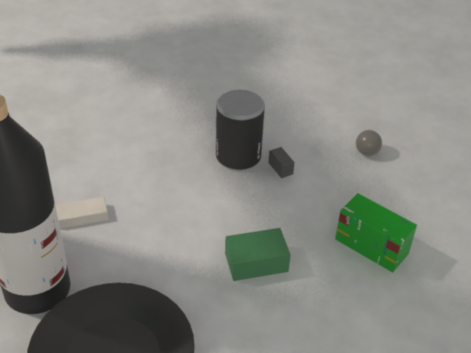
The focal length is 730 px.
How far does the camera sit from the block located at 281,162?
113.2 centimetres
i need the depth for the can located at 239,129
109.6 centimetres
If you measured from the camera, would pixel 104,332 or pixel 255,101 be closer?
pixel 104,332
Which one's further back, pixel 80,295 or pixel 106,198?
pixel 106,198
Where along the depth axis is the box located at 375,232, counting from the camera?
99.0 centimetres
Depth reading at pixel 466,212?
110.3 centimetres
